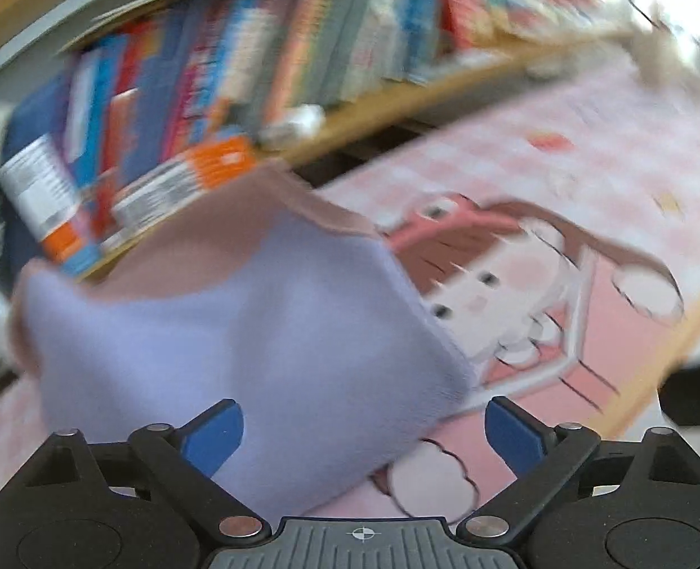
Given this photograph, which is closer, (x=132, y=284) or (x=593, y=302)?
(x=593, y=302)

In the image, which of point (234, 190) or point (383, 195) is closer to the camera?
point (234, 190)

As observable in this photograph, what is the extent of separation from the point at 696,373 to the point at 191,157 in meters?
0.41

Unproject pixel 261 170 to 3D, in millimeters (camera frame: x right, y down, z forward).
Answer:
(-67, -86, 304)

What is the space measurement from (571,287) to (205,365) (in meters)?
0.21

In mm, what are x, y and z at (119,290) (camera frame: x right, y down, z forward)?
(-188, 3, 308)

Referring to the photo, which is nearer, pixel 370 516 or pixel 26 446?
pixel 370 516

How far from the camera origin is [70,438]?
7.9 cm

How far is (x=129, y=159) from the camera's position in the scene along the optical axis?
0.40m

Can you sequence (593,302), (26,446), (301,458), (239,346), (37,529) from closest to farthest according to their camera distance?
(37,529), (301,458), (593,302), (239,346), (26,446)

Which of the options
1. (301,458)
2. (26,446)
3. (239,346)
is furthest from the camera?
(26,446)

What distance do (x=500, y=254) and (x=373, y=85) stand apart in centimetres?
31.2

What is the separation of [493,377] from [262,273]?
0.17 m

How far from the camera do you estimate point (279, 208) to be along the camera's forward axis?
298 millimetres

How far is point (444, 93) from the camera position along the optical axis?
1.430 ft

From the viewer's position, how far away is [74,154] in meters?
0.36

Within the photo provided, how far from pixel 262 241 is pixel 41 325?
168 millimetres

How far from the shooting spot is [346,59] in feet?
1.43

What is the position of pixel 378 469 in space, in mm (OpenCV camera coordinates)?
(13, 83, 177)

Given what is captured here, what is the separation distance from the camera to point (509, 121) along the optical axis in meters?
0.40

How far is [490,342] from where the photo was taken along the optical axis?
0.691 feet

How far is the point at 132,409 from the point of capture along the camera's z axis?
0.587ft

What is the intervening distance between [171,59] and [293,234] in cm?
25.5
